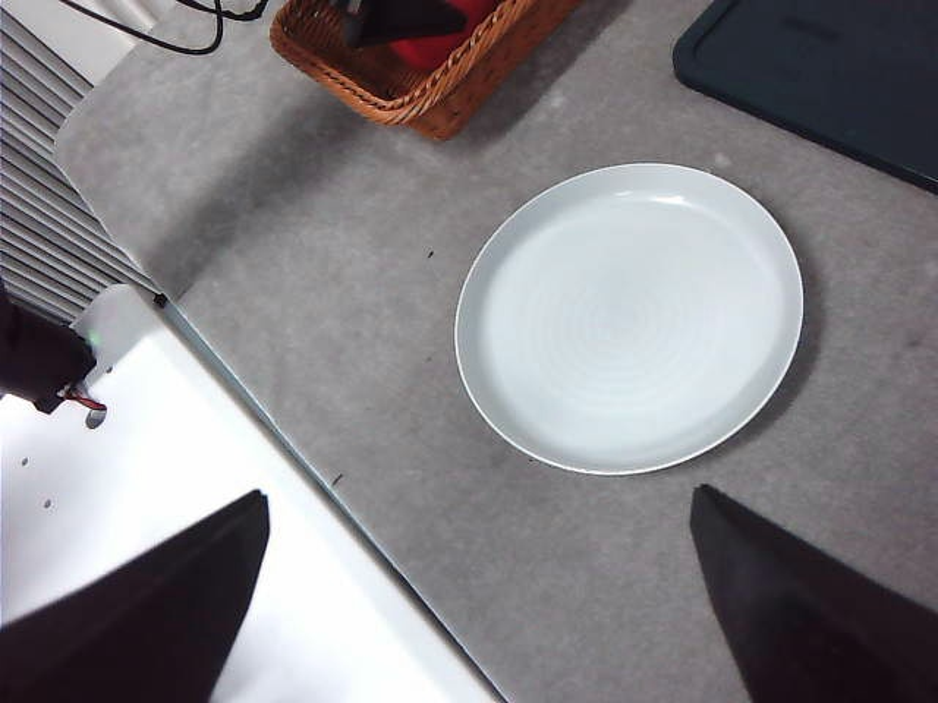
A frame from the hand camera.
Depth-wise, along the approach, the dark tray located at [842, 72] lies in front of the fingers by 30.5 centimeters.
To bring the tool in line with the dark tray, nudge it right.
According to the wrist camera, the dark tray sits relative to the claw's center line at 8.3 centimeters up.
